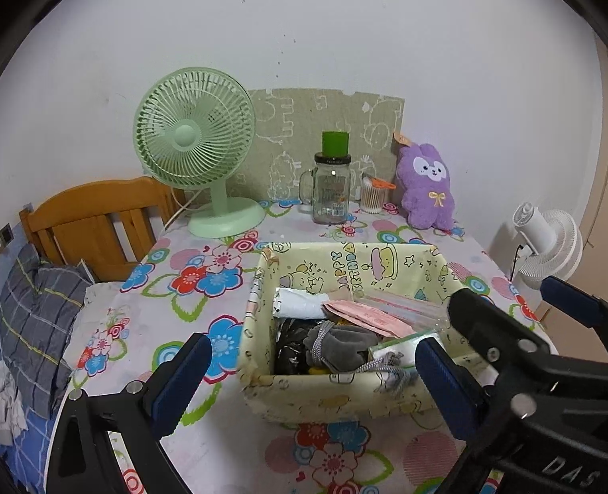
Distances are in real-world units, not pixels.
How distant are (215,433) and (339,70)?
0.664 meters

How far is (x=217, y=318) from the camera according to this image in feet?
0.957

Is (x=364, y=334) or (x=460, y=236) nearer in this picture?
(x=364, y=334)

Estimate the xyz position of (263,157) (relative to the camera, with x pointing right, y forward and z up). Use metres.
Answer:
(-0.100, 0.567, 0.220)

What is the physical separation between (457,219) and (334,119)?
1.558 ft

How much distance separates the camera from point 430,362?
8.5cm

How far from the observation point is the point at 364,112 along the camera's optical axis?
0.508 meters

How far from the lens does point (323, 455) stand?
6.07 inches

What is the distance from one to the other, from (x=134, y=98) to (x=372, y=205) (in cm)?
68.2

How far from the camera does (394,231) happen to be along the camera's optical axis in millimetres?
487

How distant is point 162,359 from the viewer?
9.12 inches

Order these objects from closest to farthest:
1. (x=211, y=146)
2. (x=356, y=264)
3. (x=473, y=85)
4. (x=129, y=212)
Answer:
(x=356, y=264) → (x=211, y=146) → (x=473, y=85) → (x=129, y=212)

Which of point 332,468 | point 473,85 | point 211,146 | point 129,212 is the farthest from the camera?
point 129,212

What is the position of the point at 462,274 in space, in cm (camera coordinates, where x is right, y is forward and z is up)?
(27.6, 36.2, -4.4)

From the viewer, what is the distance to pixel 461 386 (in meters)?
0.061

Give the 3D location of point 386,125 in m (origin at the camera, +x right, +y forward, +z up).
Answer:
(0.198, 0.523, 0.299)

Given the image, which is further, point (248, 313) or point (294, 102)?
point (294, 102)

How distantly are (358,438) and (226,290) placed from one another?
0.257 m

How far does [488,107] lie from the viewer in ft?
1.506

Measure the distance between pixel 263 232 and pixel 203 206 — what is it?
18.1 cm

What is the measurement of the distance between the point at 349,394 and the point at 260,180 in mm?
554

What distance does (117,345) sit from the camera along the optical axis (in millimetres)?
237

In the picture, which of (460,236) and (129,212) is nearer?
(460,236)
